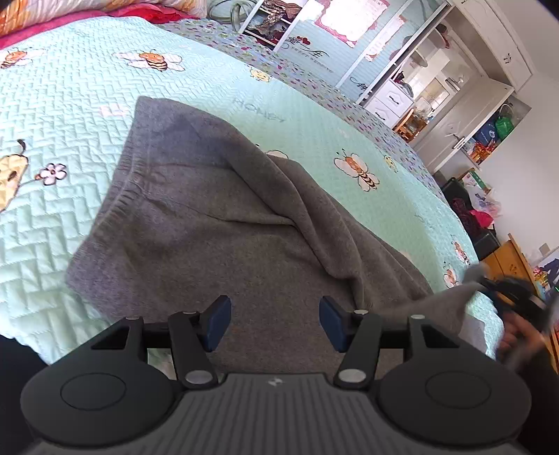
distance from camera to pixel (367, 61)?
(1) 1.3 ft
(2) 3.7 ft
(3) 2.2 ft
(4) 6.1 ft
Answer: 4
Guess how far pixel (301, 151) is from the lens.
(1) 0.8 ft
(2) 1.6 ft
Answer: 2
Compare the depth of pixel (482, 197) and pixel (345, 130). Which is farther?
(1) pixel (345, 130)
(2) pixel (482, 197)
Answer: 2
Could you estimate how far pixel (443, 120) is from the camera?
(1) 12.0 ft
(2) 5.7 ft
(3) 8.3 ft
Answer: 3
